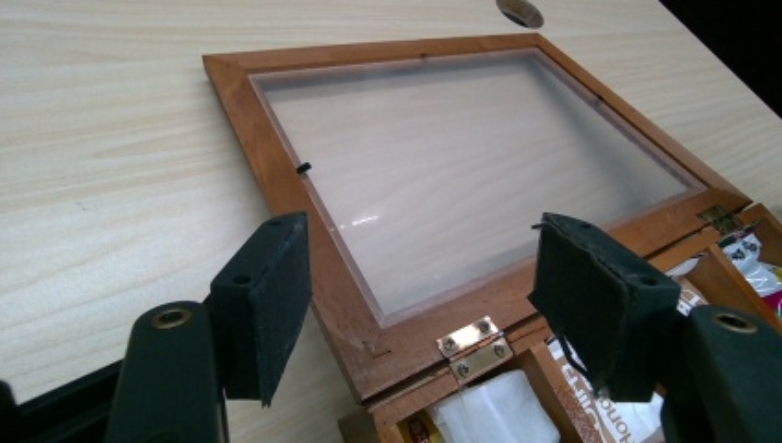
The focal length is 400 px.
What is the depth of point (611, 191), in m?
0.28
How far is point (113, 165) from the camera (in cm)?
18.4
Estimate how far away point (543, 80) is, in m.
0.32
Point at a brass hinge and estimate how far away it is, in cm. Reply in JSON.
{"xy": [476, 349], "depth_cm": 13.7}
